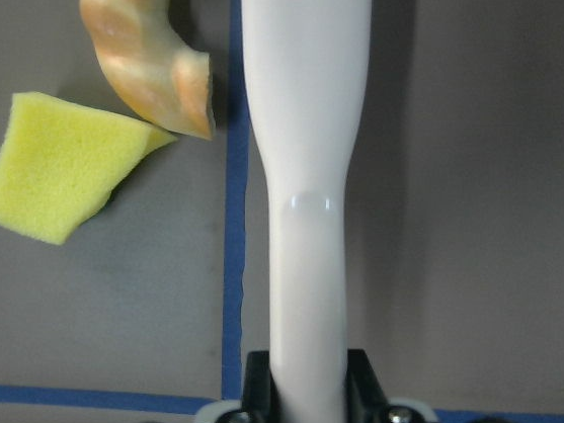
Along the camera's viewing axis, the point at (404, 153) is 21.1cm out.
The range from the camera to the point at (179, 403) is 23.6cm.
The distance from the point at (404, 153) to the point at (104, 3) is 13.6cm.
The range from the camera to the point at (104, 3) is 17.3cm.
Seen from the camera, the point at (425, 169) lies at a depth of 21.2cm.
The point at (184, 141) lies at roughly 21.1cm from the camera.
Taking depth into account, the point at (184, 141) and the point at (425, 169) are 10.9cm apart.
